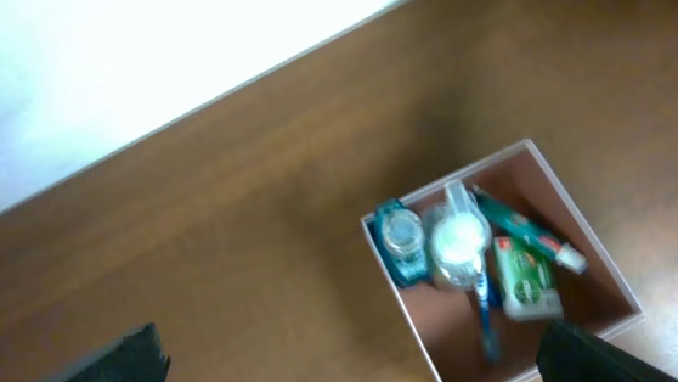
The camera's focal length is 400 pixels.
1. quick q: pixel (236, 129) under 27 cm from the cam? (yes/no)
no
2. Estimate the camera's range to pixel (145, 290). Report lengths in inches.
~19.4 in
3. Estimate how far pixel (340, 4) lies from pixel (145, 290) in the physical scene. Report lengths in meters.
~0.442 m
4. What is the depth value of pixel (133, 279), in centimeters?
~49.9 cm
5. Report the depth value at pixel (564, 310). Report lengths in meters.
~0.419 m
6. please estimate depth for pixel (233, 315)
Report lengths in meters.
~0.469 m
